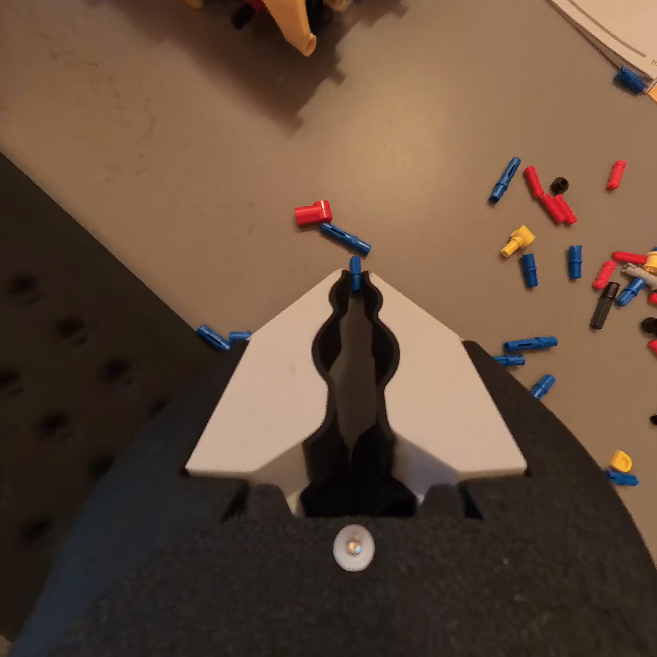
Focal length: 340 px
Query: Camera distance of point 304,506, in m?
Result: The camera is 0.134 m from point 304,506.
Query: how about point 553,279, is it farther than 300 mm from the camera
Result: no
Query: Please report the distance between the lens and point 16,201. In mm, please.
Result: About 139 mm from the camera.
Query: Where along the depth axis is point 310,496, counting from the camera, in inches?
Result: It's 5.3 in away.
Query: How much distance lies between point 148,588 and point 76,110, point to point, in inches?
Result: My estimate is 7.3 in.
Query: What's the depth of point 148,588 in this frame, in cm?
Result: Roughly 5.0 cm from the viewpoint.
